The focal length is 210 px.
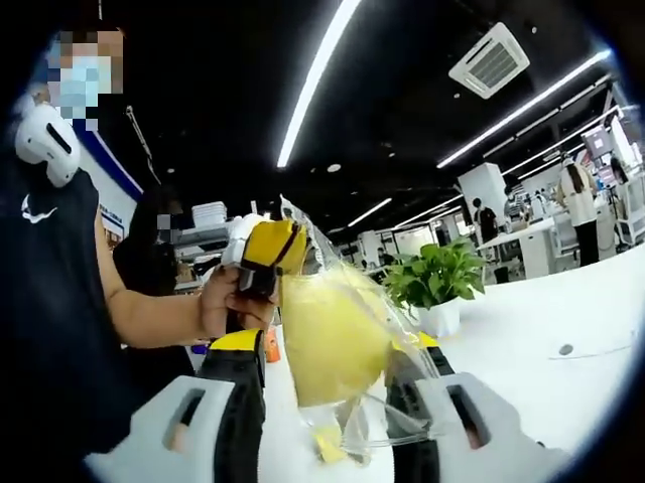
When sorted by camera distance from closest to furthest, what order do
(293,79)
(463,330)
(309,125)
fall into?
(463,330)
(293,79)
(309,125)

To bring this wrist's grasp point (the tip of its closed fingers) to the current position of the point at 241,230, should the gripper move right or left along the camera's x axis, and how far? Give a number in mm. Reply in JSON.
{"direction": "left", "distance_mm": 111}

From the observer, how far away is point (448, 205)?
15.938 ft

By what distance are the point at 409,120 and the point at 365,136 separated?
2.288ft

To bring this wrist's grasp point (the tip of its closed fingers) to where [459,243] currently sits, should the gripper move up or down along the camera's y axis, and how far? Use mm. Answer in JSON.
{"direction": "up", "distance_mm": 37}

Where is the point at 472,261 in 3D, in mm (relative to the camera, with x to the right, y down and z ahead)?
(453, 73, 535)

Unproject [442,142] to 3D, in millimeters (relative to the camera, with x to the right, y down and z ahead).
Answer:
(2091, -1679, 3054)

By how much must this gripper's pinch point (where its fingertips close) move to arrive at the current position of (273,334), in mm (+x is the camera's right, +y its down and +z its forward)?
(-219, 344, 662)

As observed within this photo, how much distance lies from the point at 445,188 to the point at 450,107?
2882mm

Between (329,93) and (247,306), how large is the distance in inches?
91.98

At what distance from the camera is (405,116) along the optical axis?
2.387 m

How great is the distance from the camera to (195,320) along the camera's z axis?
23.7 cm

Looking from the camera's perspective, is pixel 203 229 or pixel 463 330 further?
pixel 203 229

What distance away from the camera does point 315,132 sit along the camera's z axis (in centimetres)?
250.1

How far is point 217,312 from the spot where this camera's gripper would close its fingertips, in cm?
17.6

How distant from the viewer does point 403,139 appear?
291.0cm

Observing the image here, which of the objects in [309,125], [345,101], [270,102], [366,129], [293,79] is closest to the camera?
[293,79]

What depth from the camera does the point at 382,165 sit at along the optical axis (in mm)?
3611

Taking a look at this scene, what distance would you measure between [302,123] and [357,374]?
2.614 meters

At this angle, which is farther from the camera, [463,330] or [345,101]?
[345,101]

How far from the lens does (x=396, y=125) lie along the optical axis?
2.565 meters

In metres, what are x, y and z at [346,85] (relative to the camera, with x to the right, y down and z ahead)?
(0.229, -1.599, 1.801)

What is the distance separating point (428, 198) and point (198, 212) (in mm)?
5123

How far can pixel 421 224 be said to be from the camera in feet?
16.543

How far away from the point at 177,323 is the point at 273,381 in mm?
503

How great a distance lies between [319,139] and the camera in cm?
265.3

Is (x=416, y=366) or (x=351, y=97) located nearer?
(x=416, y=366)
